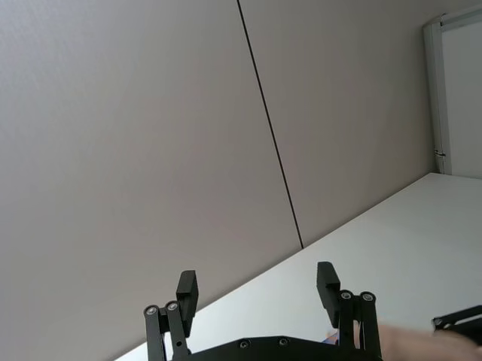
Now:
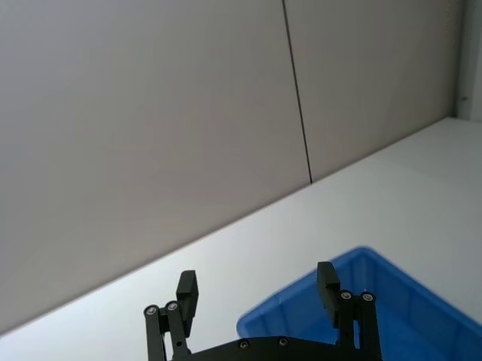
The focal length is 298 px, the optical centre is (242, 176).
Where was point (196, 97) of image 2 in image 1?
[180, 172]
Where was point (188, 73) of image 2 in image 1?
[172, 150]
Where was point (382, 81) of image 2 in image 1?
[361, 144]
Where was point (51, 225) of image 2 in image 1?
[26, 314]
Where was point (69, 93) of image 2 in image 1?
[53, 177]
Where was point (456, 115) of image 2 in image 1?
[438, 170]
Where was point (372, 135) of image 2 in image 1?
[359, 196]
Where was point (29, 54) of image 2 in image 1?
[16, 144]
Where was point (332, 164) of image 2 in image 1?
[322, 227]
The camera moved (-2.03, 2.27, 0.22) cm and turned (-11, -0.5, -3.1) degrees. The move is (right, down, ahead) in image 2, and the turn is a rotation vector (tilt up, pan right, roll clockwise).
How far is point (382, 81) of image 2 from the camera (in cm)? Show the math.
Same point in image 1: (361, 144)
Lens distortion: small
With the camera's turn undone = (361, 144) rotated by (11, 0.5, 3.1) degrees = (372, 91)
Disparity in x = 372 - 382 = -10 px
Pixels from centre = 372 - 242 = 130 px
Depth = (focal length × move right - pixels from centre × move ahead) / disparity = (298 × (-2.03) - 130 × 0.22) / (-10) = (-604.94 - 28.6) / (-10) = -633.54 / (-10) = 63.4 cm
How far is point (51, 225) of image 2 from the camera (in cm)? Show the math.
Same point in image 1: (26, 314)
Lens distortion: small
With the camera's turn undone = (26, 314) rotated by (11, 0.5, 3.1) degrees = (38, 238)
Disparity in x = 38 - 51 = -13 px
Pixels from centre = 38 - 242 = -204 px
Depth = (focal length × move right - pixels from centre × move ahead) / disparity = (298 × (-2.03) - (-204) × 0.22) / (-13) = (-604.94 - (-44.88)) / (-13) = -560.06 / (-13) = 43.1 cm
